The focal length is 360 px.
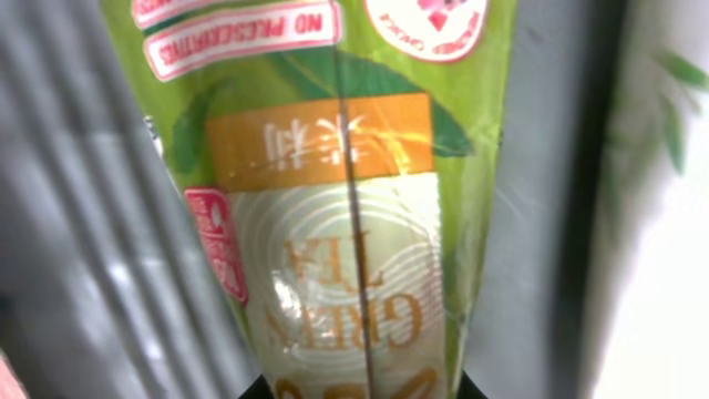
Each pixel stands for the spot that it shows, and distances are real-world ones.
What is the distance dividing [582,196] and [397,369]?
0.241 ft

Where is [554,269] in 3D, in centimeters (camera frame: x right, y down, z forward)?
(5.8, 2.0, 10.5)

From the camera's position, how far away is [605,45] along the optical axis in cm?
9.0

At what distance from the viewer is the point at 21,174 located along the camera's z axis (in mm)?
100

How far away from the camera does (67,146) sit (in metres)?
0.10

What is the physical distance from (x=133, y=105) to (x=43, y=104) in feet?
0.08

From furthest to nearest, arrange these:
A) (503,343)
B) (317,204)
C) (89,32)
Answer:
(503,343)
(89,32)
(317,204)

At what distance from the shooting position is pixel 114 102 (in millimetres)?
97

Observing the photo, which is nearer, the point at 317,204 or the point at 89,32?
the point at 317,204

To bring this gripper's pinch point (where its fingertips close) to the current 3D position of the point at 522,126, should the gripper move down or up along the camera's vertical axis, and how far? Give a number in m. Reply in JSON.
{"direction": "up", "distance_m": 0.053}

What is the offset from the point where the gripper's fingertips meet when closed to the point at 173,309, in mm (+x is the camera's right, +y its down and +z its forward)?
(-57, 1, 19)

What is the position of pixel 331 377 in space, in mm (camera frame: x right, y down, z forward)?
(-4, 29, 59)

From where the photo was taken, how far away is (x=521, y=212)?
0.10 metres

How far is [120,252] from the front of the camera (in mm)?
109

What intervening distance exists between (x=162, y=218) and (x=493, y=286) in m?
0.10

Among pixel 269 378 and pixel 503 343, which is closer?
pixel 269 378

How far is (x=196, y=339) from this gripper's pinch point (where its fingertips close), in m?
0.06

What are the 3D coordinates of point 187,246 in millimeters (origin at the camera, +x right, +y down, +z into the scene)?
(-51, 14, 108)

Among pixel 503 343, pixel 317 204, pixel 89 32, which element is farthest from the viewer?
pixel 503 343

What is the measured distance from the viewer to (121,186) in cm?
10.3

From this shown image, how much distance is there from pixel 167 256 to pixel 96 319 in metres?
0.03

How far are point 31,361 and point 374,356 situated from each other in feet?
0.36

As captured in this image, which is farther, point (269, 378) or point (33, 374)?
point (33, 374)

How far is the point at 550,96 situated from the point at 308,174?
2.83 inches

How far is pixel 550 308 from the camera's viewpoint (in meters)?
0.11

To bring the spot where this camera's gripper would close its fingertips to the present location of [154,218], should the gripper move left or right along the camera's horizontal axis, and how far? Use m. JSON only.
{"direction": "left", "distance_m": 0.059}

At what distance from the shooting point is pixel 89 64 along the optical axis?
0.09 m
